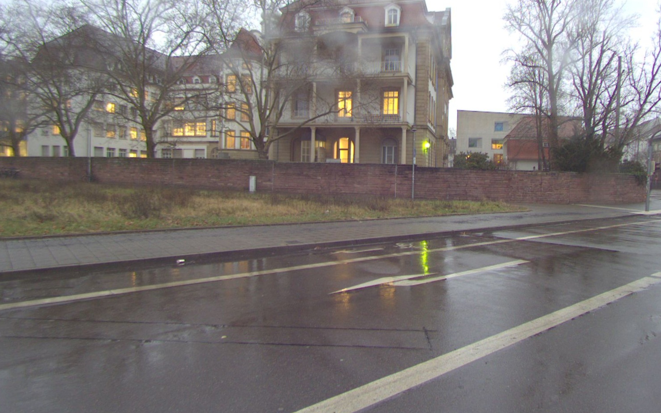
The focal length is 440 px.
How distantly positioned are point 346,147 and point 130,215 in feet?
111

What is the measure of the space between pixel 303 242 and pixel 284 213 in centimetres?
486

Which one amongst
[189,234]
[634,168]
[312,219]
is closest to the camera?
[189,234]

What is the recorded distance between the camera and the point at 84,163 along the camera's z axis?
40985mm

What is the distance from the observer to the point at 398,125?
42369 mm

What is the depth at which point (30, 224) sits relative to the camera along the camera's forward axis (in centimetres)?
1032

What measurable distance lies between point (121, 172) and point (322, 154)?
18.1 meters

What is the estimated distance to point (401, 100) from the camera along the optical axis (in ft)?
139

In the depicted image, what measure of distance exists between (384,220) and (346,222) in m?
1.50

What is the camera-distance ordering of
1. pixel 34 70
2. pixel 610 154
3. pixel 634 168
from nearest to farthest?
pixel 610 154
pixel 634 168
pixel 34 70

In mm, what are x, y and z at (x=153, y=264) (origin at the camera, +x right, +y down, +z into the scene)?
(-3153, 988, 8128)

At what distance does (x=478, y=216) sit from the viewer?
1753cm

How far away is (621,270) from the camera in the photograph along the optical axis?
7.83 m

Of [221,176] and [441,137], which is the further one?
[441,137]

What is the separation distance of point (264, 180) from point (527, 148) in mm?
48140

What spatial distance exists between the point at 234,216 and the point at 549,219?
510 inches

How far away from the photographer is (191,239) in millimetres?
10033

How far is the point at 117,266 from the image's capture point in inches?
305

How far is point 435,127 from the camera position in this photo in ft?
170

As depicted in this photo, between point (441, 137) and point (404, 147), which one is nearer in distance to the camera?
point (404, 147)

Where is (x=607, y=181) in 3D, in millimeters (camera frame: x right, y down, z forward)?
(21231, -1854, 32817)

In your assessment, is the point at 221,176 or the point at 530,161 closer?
the point at 221,176

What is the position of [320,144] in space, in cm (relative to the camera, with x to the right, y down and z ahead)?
(-97, -588, 4292)
